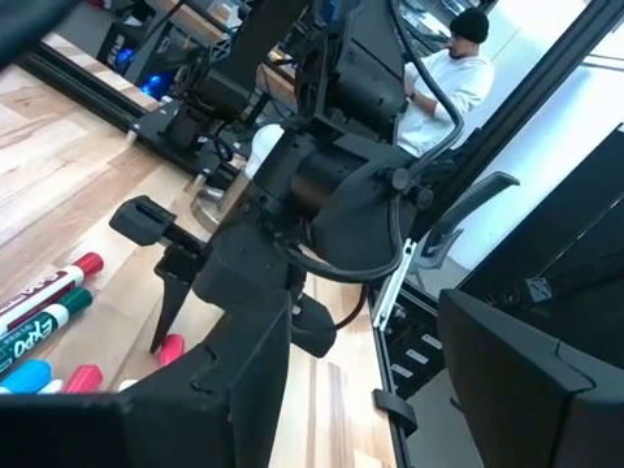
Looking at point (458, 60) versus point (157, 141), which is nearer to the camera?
point (157, 141)

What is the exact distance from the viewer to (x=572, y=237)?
2.386 meters

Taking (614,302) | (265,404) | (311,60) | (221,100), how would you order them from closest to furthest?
(265,404) → (311,60) → (221,100) → (614,302)

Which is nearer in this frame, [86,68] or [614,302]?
[86,68]

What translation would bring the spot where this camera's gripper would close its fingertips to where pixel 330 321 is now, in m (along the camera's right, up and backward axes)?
(0.000, -0.049, -0.223)

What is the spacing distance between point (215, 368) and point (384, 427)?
427 millimetres

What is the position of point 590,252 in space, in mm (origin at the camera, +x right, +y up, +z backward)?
(1531, -104, -2228)

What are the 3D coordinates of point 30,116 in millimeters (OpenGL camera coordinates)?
(-320, 134, -491)

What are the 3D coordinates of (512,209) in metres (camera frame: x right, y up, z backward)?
(1.557, 0.186, -3.189)

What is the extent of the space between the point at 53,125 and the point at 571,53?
0.649 m

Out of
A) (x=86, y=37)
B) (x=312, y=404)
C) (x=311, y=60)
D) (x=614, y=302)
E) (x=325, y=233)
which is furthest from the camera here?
(x=86, y=37)

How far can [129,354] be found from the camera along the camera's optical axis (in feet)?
1.070

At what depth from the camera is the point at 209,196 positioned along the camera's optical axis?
0.568 m

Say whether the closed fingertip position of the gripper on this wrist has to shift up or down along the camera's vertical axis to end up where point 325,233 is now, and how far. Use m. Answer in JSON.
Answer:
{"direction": "up", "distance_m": 0.020}

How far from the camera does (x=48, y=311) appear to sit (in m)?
0.293

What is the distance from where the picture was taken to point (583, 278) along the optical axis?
64.5cm

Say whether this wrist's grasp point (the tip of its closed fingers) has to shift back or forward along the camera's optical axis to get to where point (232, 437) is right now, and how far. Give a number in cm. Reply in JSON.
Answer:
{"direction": "back", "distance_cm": 4.7}

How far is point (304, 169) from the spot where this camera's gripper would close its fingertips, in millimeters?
164

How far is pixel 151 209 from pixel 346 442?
27.1 cm

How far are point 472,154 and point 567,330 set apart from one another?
198.2cm

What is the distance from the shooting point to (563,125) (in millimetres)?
3243

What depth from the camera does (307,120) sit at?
0.271 m

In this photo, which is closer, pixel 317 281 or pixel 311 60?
pixel 311 60

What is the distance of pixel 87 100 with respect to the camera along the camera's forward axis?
0.582 meters

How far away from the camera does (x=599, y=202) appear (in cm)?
234.4

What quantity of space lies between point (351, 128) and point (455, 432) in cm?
223.0

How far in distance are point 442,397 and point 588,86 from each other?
2.745 meters
